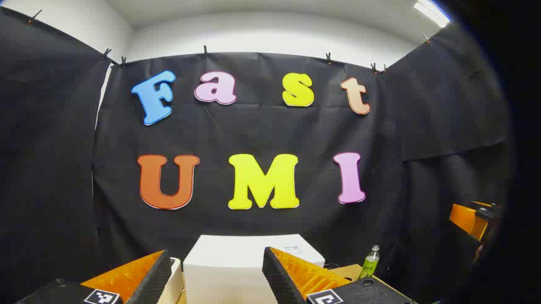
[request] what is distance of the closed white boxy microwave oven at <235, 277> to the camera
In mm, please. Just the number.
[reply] 412
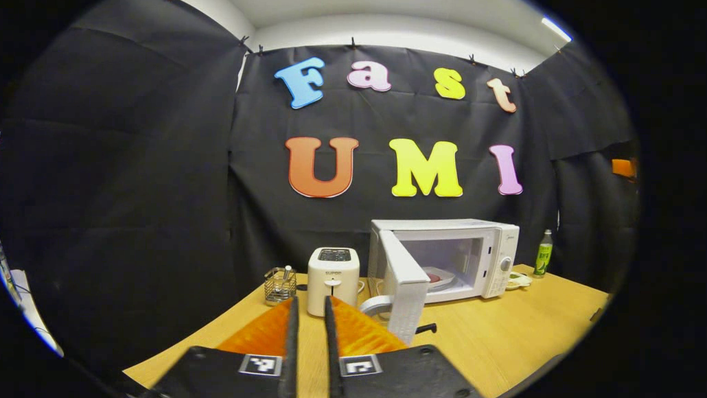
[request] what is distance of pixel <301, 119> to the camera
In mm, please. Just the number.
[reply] 925
